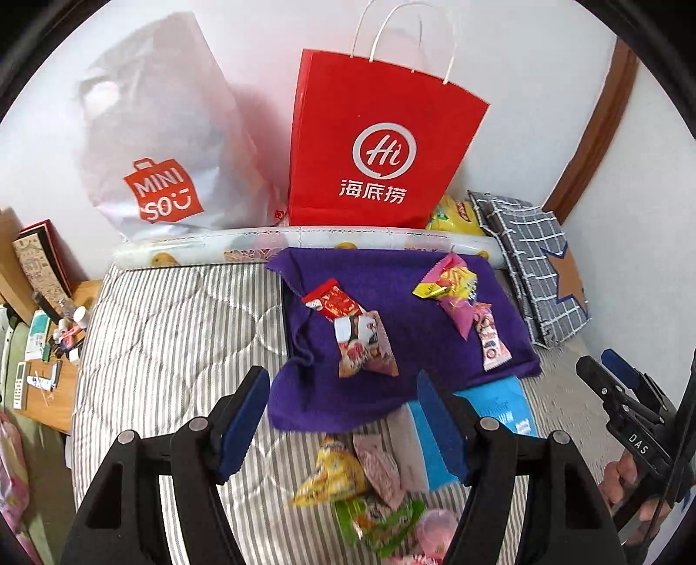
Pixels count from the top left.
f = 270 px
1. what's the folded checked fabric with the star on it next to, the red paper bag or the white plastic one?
it's next to the red paper bag.
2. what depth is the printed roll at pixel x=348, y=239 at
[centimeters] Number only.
34.9
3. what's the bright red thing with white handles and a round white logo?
a paper shopping bag
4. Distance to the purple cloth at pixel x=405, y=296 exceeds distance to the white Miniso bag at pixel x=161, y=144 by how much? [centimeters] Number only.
17.1
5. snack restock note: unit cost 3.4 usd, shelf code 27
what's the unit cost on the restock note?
the unit cost is 3.4 usd.
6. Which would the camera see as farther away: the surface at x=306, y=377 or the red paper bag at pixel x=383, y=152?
red paper bag at pixel x=383, y=152
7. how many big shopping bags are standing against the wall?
two
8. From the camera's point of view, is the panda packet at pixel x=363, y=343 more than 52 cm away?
No
